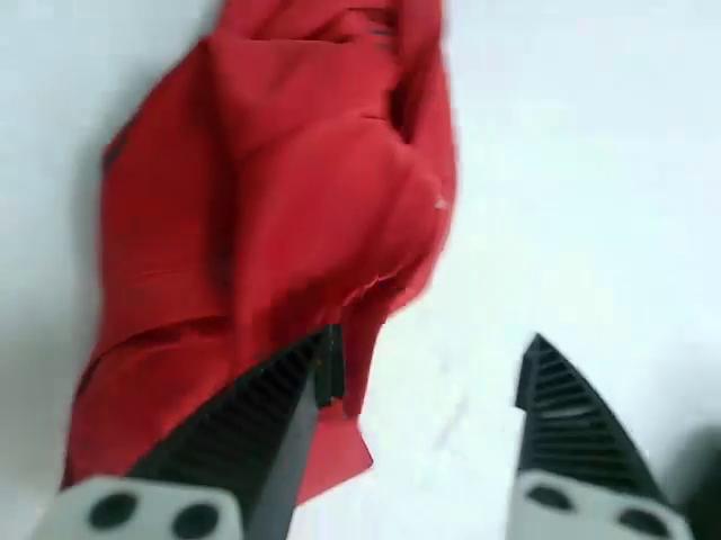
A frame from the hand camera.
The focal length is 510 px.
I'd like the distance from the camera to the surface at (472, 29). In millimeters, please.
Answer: Estimated at 240 millimeters.
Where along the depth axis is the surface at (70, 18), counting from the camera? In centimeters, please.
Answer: Its depth is about 20.0 centimeters.
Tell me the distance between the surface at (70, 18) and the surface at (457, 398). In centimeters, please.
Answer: It comes to 22.0 centimeters.
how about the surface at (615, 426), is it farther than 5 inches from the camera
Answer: no
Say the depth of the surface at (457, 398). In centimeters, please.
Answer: Somewhere near 21.8 centimeters.
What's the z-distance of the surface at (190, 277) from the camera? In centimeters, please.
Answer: About 17.1 centimeters from the camera.
